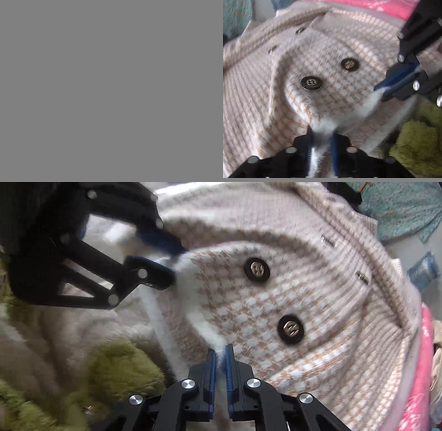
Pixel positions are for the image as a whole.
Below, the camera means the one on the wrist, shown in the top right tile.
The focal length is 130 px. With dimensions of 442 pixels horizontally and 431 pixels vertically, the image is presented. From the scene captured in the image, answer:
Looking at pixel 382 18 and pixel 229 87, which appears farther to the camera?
pixel 382 18

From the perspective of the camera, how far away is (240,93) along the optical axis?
0.536 ft

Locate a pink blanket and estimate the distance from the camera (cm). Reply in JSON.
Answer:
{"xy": [362, 3], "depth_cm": 40.7}

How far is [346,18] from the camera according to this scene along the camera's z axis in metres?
0.308

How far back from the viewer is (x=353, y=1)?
17.18 inches

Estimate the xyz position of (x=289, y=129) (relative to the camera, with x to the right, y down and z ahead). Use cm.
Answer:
(-4.6, 4.3, 12.3)

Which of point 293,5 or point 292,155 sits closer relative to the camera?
point 292,155

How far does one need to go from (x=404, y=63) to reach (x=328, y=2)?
549mm

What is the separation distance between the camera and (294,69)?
0.172m

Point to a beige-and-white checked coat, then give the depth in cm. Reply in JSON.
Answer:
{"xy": [249, 98], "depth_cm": 15.1}

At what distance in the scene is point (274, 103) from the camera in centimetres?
13.5

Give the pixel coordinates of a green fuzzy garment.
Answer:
[433, 146]

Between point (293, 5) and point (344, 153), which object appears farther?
point (293, 5)

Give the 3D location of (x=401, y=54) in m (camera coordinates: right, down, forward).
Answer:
(0.070, -0.036, 0.111)

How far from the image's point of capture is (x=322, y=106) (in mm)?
130

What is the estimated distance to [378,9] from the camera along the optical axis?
362mm

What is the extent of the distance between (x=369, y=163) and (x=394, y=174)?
18mm

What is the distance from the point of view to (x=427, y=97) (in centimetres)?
8.3

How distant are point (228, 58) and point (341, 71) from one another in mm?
289

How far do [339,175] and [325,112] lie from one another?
0.229ft
